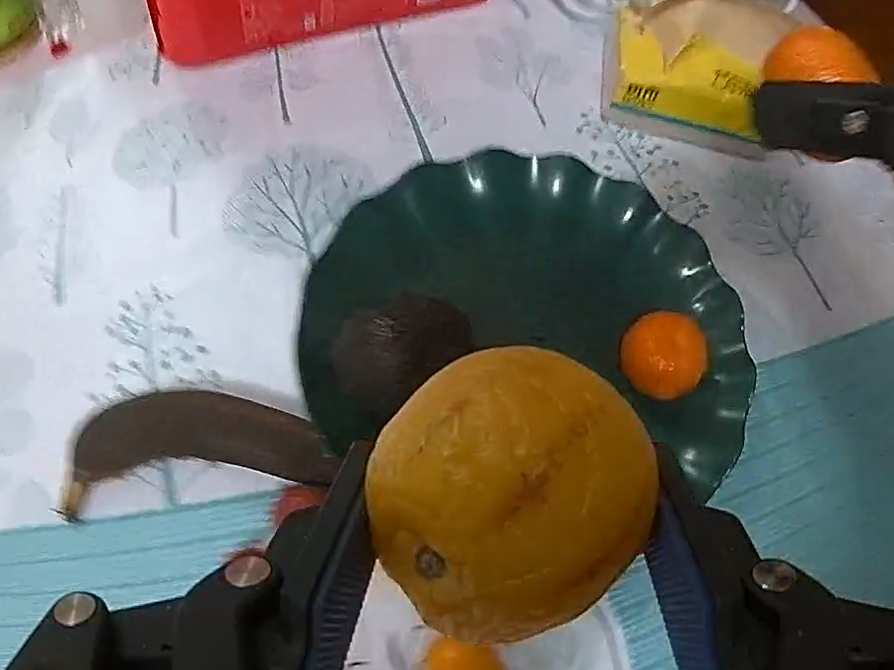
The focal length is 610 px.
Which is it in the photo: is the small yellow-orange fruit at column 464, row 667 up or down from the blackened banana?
down
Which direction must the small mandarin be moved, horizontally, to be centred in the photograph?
left
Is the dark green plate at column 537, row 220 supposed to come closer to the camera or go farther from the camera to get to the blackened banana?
closer
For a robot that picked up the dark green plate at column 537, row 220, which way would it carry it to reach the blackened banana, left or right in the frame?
left
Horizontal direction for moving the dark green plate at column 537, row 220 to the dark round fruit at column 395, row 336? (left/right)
left
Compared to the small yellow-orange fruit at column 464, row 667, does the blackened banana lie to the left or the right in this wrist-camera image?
left
